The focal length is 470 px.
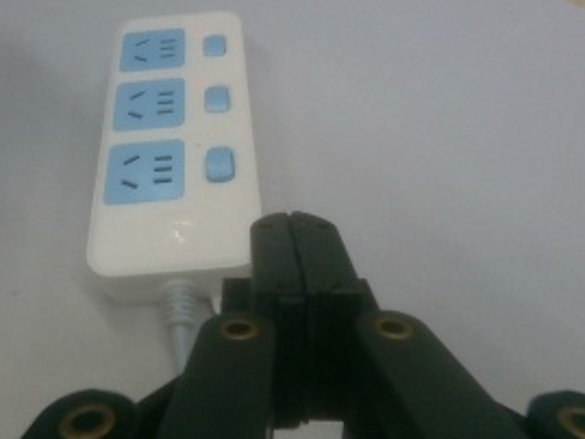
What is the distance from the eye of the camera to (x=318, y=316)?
82mm

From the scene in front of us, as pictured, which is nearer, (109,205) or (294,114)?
(109,205)

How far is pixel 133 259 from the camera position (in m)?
0.178

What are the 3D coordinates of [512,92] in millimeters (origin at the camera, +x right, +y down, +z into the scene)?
(123, -72, 279)

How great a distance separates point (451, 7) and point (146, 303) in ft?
0.894

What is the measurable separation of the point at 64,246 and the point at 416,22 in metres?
0.253

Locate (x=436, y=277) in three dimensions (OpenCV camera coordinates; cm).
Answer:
(6.1, 2.5, 21.2)

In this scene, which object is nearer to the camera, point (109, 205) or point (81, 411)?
point (81, 411)

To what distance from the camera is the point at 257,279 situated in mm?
86

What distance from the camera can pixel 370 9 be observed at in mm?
319

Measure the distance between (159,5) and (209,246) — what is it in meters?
0.217

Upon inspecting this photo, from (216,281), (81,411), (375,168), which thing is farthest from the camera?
(375,168)

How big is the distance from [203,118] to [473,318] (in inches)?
5.78

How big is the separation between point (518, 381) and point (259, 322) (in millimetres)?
153

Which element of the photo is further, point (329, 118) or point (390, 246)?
point (329, 118)

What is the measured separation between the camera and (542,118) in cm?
26.8

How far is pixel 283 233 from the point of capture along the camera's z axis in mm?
114

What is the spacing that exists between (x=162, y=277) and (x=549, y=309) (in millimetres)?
159

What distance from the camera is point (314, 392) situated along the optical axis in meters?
0.082

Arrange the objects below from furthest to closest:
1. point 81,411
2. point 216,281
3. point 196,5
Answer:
point 196,5, point 216,281, point 81,411

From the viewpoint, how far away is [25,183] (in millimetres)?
230

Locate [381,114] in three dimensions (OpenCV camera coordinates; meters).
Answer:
(0.048, -0.058, 0.265)

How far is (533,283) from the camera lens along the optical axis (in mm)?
212
